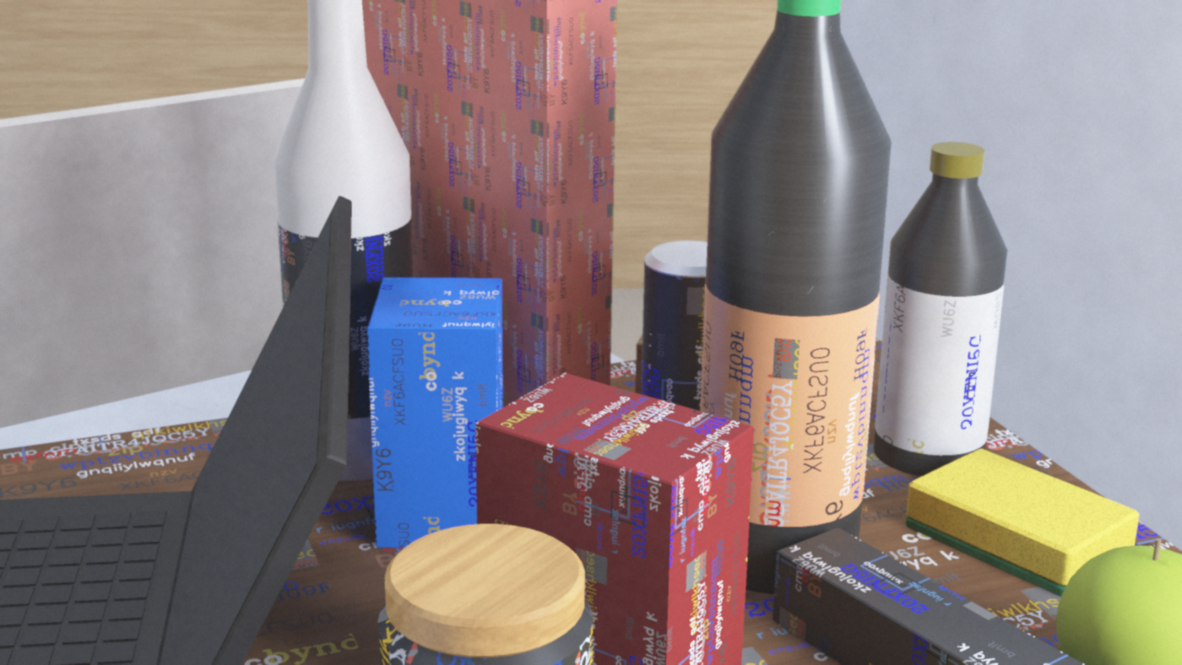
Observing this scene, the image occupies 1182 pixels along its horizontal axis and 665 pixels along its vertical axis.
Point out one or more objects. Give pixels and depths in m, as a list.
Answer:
- box (431,400): 0.879 m

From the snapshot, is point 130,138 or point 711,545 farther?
point 130,138

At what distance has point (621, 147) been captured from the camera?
339.7cm

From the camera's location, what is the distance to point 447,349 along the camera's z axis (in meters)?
0.87

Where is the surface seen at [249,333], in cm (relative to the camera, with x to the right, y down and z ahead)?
(-26.1, 0.1, 128.4)

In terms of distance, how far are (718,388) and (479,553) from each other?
10.85 inches

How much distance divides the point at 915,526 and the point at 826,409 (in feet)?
0.45

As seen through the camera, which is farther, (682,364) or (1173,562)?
(682,364)

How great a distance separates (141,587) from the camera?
84.5 centimetres

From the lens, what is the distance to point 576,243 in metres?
0.95

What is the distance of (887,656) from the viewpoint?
782mm

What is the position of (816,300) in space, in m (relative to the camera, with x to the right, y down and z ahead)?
(0.109, -0.015, 0.811)

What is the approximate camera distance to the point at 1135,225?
3.803ft

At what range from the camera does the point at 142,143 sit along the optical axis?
118.6cm

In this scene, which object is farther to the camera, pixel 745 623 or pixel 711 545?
pixel 745 623

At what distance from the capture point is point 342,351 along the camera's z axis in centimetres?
69.9

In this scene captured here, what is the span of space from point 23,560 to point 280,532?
307 mm

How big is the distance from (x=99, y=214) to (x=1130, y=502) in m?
0.77
